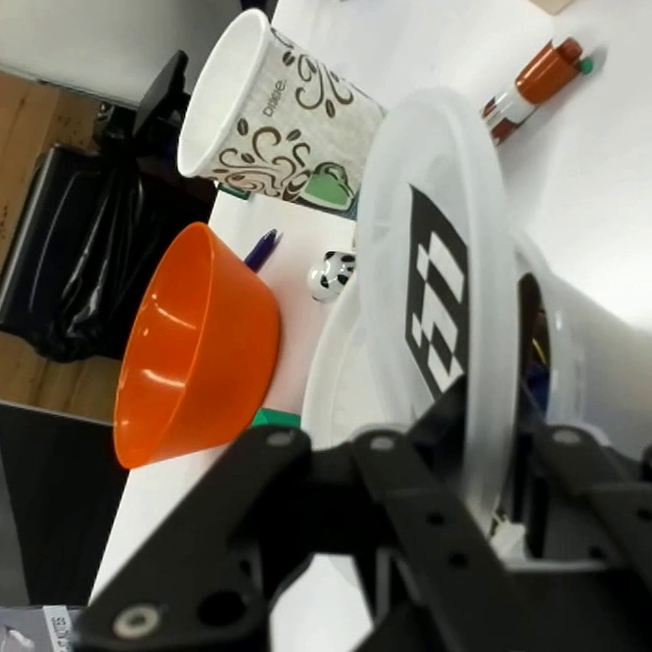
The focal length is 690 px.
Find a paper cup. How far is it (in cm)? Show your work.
Location: (281, 122)
Edges: (258, 192), (305, 53)
Size in the image = sqrt((305 - 258)^2 + (192 - 53)^2) = 147 px
True size ≈ 7.6 cm
Distance = focal length * true size / size in the image = 690 * 7.6 / 147 = 35.7 cm
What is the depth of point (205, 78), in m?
0.383
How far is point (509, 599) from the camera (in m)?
0.079
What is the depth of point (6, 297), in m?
1.660
